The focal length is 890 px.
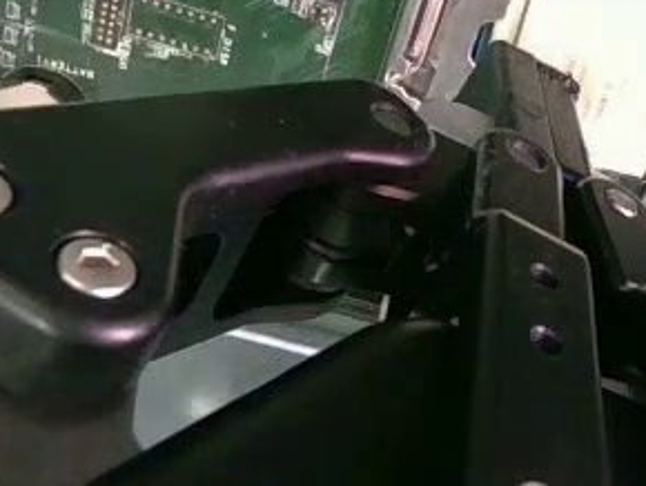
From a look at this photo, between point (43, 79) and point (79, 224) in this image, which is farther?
point (43, 79)

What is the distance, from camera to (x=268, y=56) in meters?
0.199

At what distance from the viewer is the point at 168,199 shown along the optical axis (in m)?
0.086

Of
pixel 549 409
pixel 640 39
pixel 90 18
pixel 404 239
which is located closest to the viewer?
pixel 549 409

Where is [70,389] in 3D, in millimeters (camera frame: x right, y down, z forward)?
(-20, 11, 75)

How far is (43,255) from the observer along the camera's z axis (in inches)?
2.95

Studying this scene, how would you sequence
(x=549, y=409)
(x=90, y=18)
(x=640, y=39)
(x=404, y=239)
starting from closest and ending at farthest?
(x=549, y=409) → (x=404, y=239) → (x=640, y=39) → (x=90, y=18)

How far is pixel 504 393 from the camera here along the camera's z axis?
0.076m

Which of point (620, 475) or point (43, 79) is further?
point (43, 79)

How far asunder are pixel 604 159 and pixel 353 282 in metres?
0.099

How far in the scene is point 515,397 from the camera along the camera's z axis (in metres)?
0.076

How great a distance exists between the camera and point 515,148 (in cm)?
12.5

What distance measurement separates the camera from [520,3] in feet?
0.579

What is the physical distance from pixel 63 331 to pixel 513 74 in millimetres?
102

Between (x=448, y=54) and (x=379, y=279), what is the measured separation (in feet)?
0.275

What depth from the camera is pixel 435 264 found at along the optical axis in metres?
0.115

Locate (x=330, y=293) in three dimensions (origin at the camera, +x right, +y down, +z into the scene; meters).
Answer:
(0.001, 0.006, 0.114)

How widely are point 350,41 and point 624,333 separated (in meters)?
0.109

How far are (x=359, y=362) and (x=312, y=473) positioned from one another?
0.015 meters

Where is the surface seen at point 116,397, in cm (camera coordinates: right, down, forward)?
(-1.7, 1.3, 7.8)

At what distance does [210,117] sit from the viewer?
0.099 metres

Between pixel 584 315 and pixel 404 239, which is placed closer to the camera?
pixel 584 315
